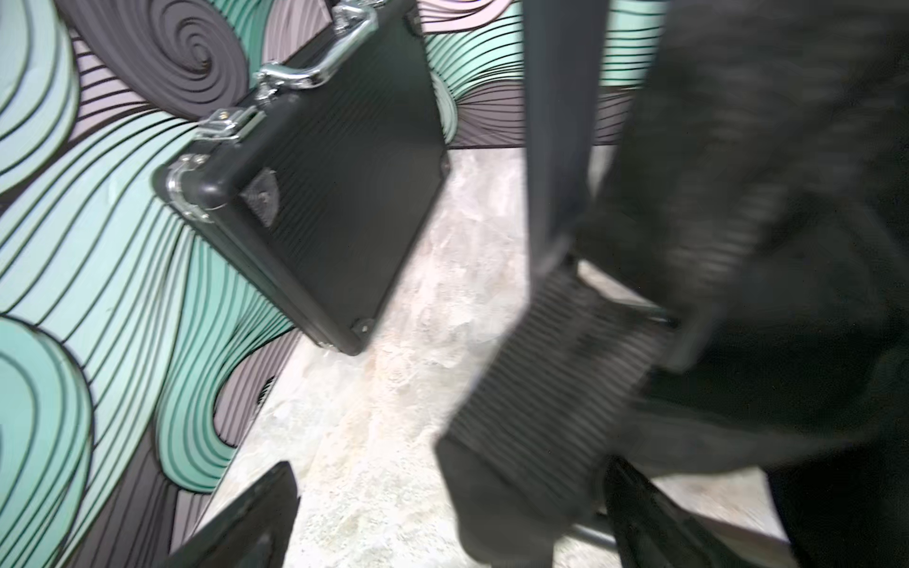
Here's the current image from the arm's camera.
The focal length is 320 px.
Tell me the sideways distance I'd have to cover to line up with the black case at (x=348, y=143).
left: 8.3 cm
How far off is the black case at (x=348, y=143) from whoever took this picture?
roughly 26.4 cm
